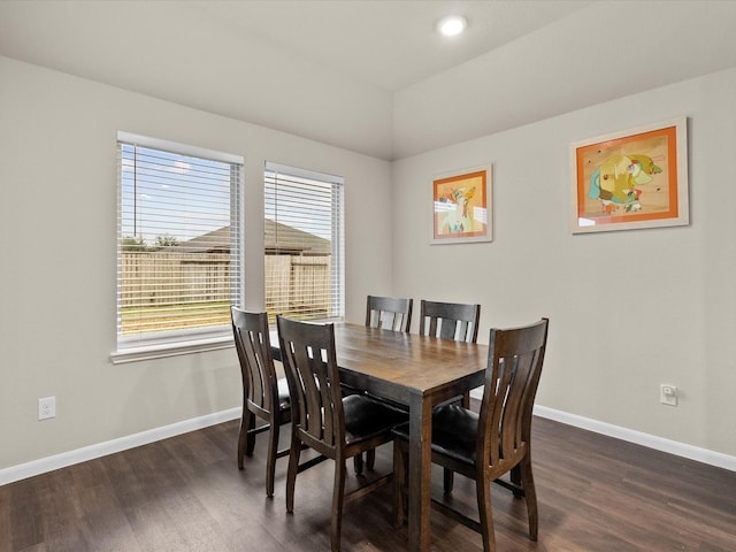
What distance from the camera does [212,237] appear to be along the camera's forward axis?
10.3 ft

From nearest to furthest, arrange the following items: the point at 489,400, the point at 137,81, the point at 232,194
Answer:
the point at 489,400, the point at 137,81, the point at 232,194

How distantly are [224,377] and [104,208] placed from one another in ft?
4.79

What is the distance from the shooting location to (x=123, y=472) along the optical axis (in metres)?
2.35

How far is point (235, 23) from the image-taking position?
2.45 meters

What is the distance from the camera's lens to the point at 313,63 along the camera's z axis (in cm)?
292

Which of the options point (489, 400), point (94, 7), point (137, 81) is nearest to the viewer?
point (489, 400)

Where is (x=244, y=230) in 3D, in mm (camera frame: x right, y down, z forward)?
(-991, -364, 3197)

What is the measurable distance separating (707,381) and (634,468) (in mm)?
718

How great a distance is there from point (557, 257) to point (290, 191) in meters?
2.31

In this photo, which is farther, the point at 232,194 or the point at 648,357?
the point at 232,194

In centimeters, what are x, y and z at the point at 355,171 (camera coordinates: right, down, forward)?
(-12, -105, 404)

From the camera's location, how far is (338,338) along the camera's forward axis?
101 inches

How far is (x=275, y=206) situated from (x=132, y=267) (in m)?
1.21

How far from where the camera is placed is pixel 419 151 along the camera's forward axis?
159 inches

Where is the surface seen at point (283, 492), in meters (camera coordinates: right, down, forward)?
(-0.45, 1.17, 2.14)

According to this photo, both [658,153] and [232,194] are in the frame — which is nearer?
[658,153]

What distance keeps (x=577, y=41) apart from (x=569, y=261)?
1.47 m

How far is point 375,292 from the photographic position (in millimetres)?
4207

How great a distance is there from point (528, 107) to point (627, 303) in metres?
1.61

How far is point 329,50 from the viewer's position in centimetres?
276

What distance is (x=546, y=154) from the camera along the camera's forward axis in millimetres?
3146

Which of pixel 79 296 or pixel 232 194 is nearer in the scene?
pixel 79 296
